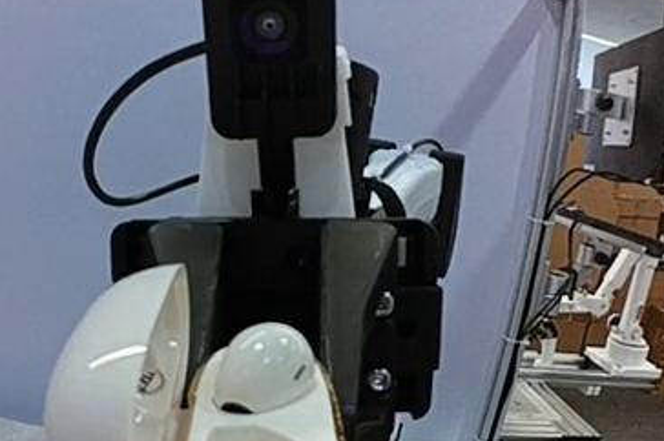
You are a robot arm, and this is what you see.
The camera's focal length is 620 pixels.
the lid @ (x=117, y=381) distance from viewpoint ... 8 centimeters
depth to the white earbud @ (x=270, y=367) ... 9 centimeters
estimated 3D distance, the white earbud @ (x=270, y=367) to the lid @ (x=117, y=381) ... 2 centimeters
